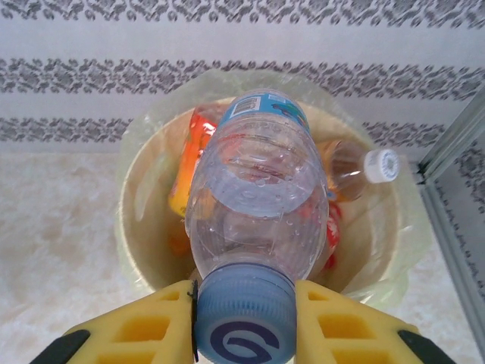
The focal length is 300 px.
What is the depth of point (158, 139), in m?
0.324
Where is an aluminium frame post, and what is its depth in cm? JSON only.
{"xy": [454, 136], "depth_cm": 60.7}
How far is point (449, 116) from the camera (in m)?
0.587
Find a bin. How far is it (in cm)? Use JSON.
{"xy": [132, 198], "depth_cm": 29.1}
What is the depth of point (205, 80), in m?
0.347
